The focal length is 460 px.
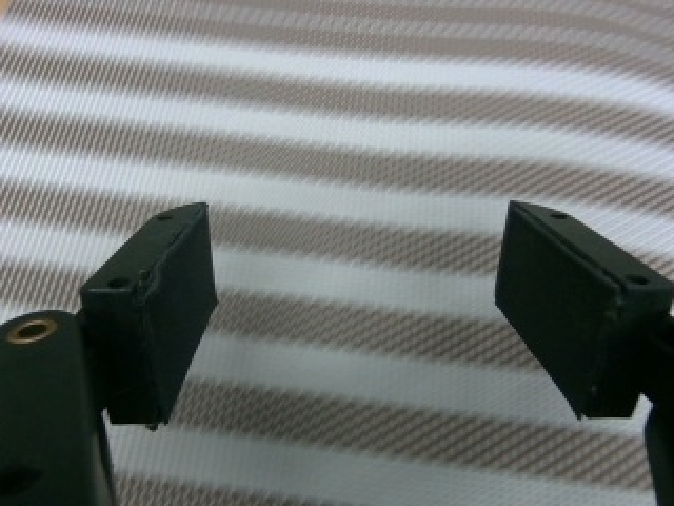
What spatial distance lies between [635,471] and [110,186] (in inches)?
6.94

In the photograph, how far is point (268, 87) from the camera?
0.16m

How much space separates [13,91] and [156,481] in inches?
5.51

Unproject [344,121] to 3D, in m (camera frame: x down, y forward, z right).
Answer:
(-0.045, 0.157, 0.002)

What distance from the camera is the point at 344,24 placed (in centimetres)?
17.0

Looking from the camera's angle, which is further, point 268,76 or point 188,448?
point 268,76

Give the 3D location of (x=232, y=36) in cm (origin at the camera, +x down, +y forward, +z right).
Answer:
(-8.0, 16.7, -3.9)

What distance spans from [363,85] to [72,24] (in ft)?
0.36

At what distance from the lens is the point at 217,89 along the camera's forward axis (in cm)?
16.0

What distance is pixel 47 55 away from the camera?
0.16m

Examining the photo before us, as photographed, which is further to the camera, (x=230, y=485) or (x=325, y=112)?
(x=325, y=112)

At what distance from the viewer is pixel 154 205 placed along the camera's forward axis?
14.7 cm

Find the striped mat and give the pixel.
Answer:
(359, 159)

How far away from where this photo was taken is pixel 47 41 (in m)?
0.16

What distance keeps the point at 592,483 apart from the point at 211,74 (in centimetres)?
17.4

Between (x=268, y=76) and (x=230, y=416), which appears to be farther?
(x=268, y=76)

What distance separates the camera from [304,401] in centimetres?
12.9

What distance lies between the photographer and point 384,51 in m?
0.17
